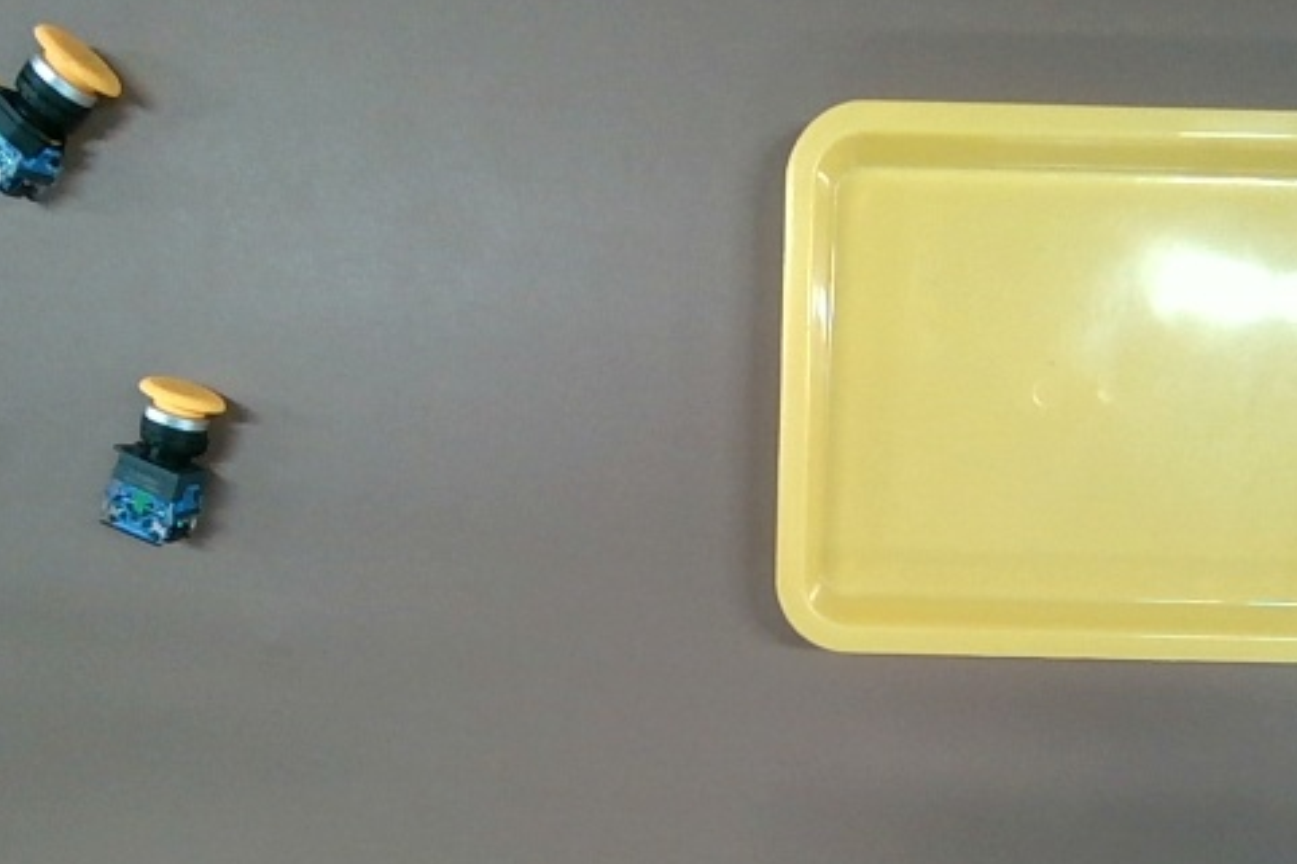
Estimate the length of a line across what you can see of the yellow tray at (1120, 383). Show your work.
Actual size: about 26.8 cm
Edges: (1123, 658), (1139, 109)
Size in the image = sqrt((1139 - 1123)^2 + (658 - 109)^2) = 549 px
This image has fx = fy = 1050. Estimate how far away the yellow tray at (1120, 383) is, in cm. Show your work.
Distance from the camera = focal length * actual size / size in the image = 1050 * 26.8 / 549 = 51.3 cm
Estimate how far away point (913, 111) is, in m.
0.491
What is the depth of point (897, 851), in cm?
57.6
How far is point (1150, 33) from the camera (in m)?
0.504
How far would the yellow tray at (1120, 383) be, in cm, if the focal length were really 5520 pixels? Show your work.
Distance from the camera = focal length * actual size / size in the image = 5520 * 26.8 / 549 = 269.5 cm
